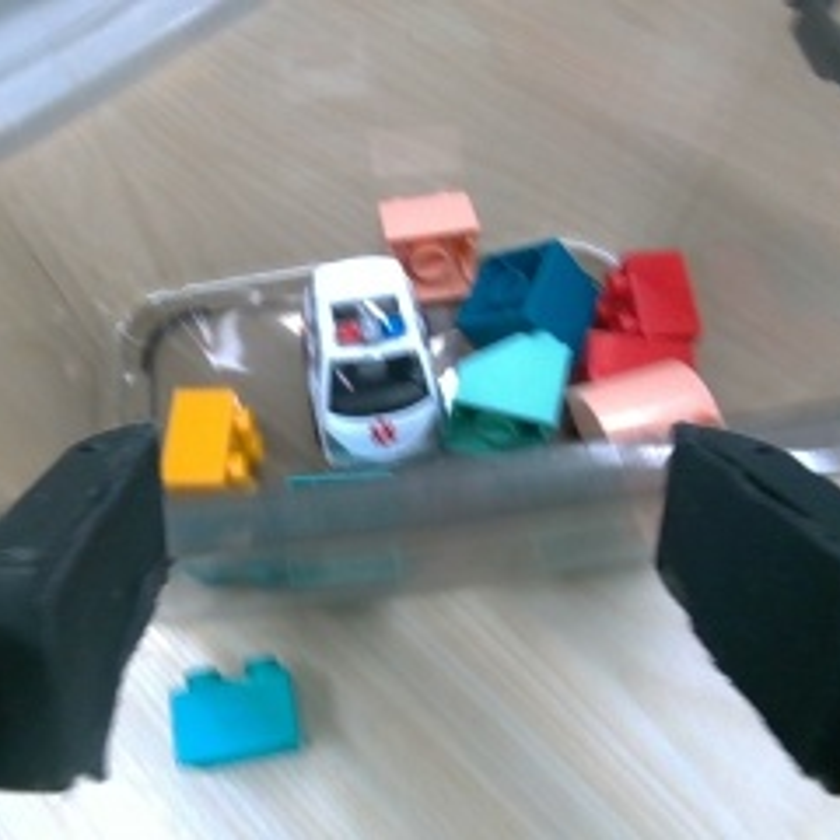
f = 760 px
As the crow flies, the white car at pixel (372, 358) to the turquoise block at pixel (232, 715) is 10.7 centimeters.
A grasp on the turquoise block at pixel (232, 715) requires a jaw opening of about 2.0 centimeters.
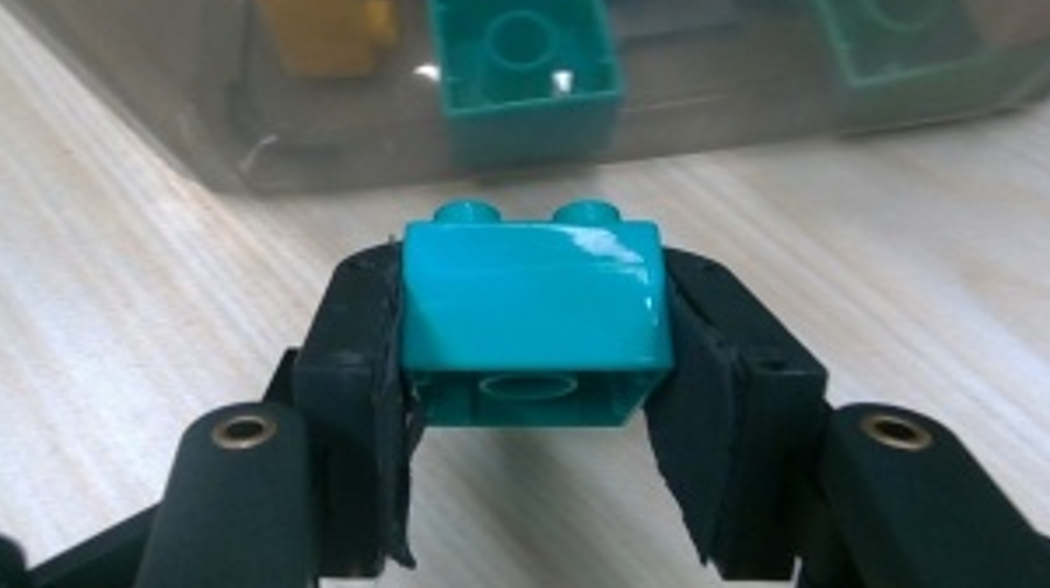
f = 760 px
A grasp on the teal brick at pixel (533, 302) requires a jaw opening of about 2.9 centimeters.
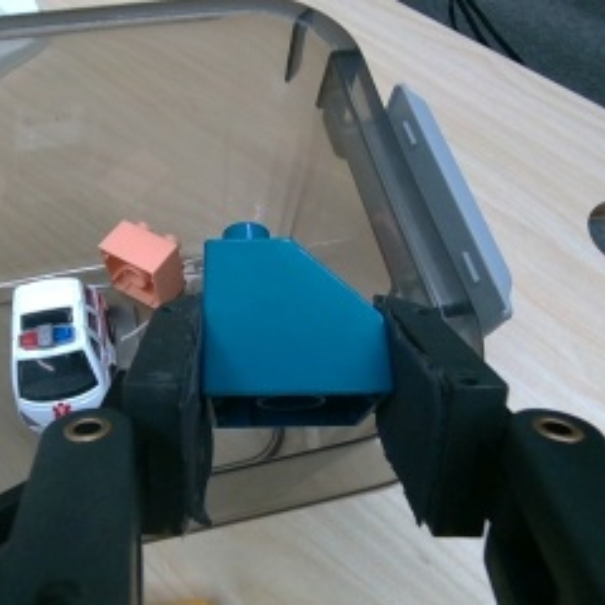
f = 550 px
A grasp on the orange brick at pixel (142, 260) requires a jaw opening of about 4.4 centimeters.
